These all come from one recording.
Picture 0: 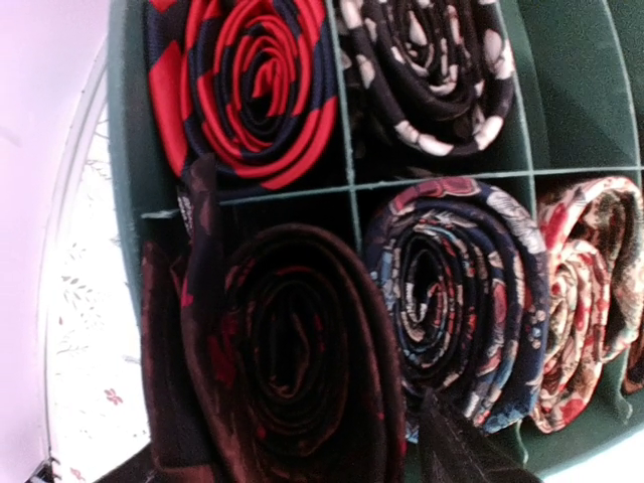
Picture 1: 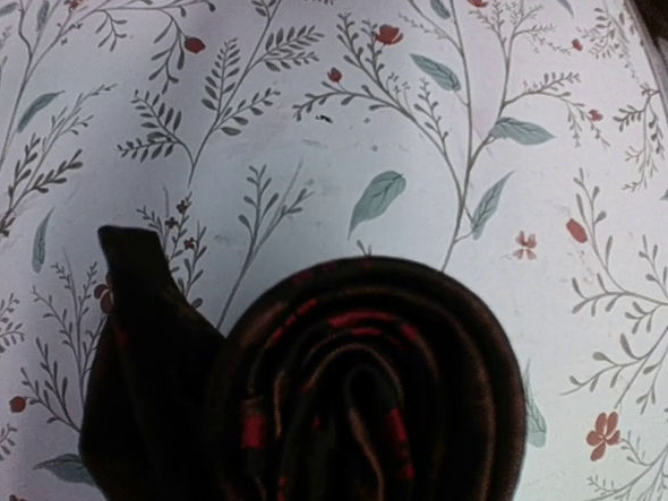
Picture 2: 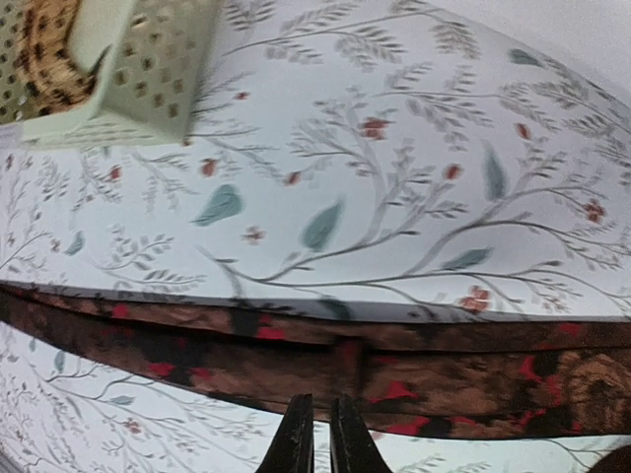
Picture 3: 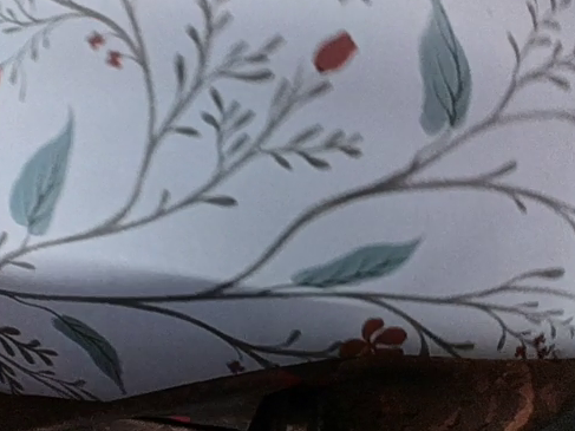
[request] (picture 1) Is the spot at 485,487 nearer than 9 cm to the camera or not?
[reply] yes
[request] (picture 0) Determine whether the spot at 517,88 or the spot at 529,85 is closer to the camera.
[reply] the spot at 517,88
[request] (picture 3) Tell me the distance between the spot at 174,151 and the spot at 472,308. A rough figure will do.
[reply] 8 cm
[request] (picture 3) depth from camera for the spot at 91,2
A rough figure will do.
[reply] 7 cm
